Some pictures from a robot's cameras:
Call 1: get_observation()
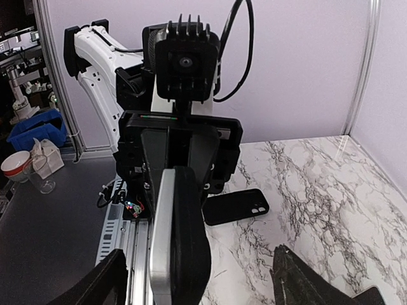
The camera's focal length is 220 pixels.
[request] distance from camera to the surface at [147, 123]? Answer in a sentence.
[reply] Relative to the camera, the surface at [147, 123] sits at a depth of 16.0 centimeters.
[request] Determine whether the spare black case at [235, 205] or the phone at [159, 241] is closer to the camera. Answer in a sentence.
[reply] Of the spare black case at [235, 205] and the phone at [159, 241], the shallower in depth is the phone.
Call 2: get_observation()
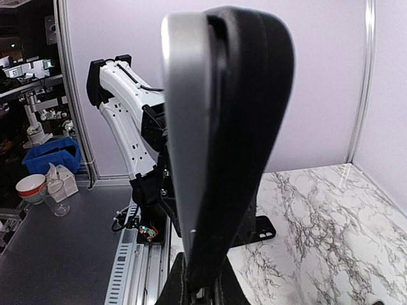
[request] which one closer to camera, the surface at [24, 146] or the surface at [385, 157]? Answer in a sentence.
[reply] Between the surface at [24, 146] and the surface at [385, 157], the one more in the foreground is the surface at [385, 157].
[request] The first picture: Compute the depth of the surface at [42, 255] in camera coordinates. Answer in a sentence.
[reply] The estimated depth of the surface at [42, 255] from the camera is 37.7 centimeters.
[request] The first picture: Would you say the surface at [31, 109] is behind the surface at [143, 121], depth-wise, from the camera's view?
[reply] Yes
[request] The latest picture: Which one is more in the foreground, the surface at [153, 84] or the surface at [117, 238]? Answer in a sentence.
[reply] Between the surface at [153, 84] and the surface at [117, 238], the one that comes first in depth is the surface at [117, 238].
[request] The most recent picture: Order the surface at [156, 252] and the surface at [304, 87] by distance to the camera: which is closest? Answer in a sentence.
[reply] Out of the surface at [156, 252] and the surface at [304, 87], closest to the camera is the surface at [156, 252].
